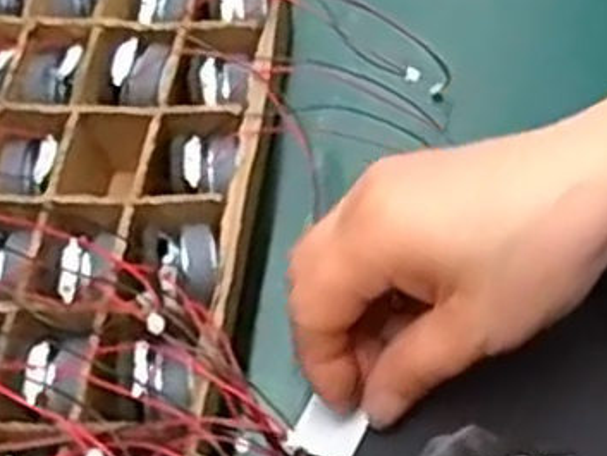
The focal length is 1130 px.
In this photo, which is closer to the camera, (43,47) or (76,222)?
(76,222)

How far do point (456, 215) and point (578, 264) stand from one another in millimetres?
40

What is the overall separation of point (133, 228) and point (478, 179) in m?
0.120

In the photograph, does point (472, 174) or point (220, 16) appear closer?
point (472, 174)

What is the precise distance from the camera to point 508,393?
1.232 feet

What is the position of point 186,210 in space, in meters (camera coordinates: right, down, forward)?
(-0.039, -0.006, 0.394)

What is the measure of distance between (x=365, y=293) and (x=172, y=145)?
101mm

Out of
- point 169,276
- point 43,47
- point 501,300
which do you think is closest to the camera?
point 501,300

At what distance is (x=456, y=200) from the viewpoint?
341 millimetres

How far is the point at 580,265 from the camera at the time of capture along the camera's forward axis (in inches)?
13.26

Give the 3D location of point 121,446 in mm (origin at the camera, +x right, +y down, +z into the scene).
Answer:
(-52, 64, 347)

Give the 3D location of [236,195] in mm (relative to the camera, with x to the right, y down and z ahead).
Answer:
(-22, -11, 395)

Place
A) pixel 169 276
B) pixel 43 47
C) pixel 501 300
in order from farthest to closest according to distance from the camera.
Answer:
pixel 43 47, pixel 169 276, pixel 501 300

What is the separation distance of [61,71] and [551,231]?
0.202m

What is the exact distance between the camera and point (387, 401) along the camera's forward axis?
1.212ft

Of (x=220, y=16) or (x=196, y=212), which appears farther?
(x=220, y=16)

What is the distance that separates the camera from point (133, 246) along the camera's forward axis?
15.25 inches

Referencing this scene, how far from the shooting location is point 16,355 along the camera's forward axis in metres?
0.366

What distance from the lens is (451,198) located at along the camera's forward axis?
13.47 inches

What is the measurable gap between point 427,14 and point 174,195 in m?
0.167

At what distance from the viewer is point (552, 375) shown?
378 mm

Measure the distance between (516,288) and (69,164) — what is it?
0.546ft

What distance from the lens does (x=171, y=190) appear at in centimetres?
40.0
